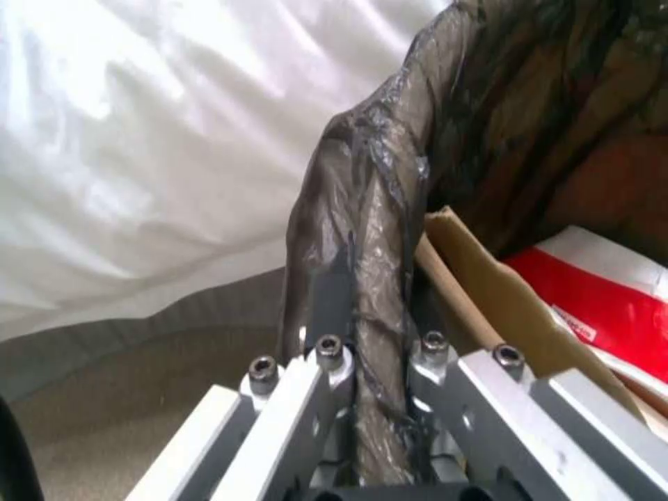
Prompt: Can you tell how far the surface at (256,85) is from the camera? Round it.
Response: From the viewpoint of this photo, the surface at (256,85) is 0.26 meters away.

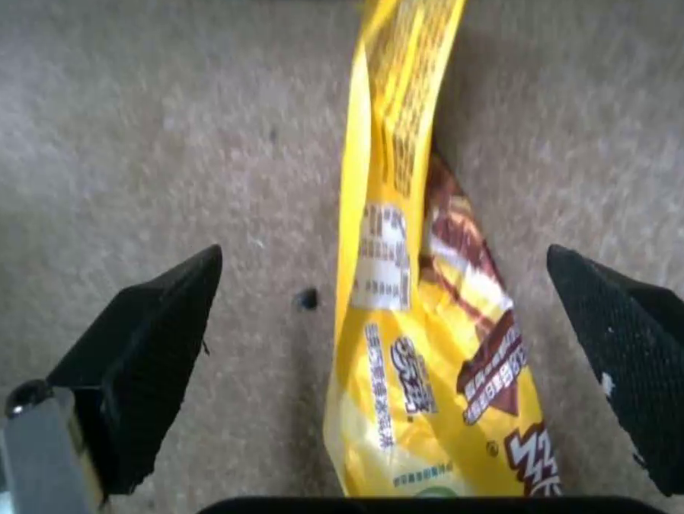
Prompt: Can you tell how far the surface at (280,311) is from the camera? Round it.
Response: From the viewpoint of this photo, the surface at (280,311) is 0.18 meters away.

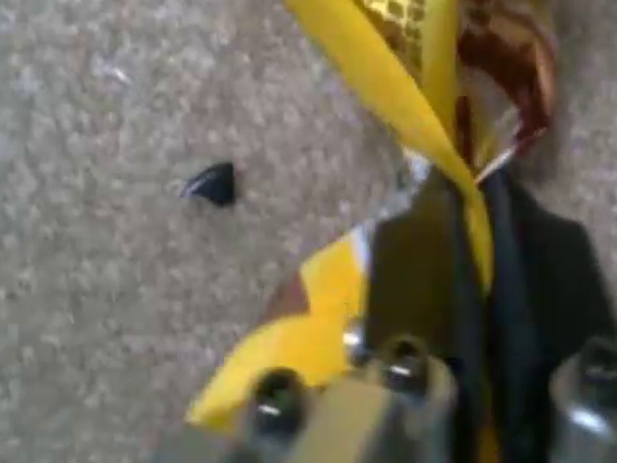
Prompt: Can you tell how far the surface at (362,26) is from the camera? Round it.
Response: From the viewpoint of this photo, the surface at (362,26) is 0.12 meters away.

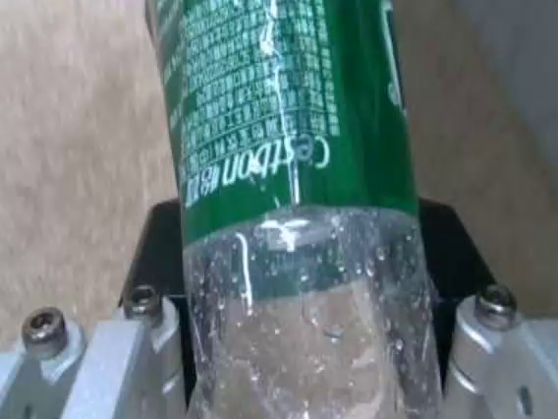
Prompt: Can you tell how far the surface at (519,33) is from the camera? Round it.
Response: From the viewpoint of this photo, the surface at (519,33) is 0.31 meters away.

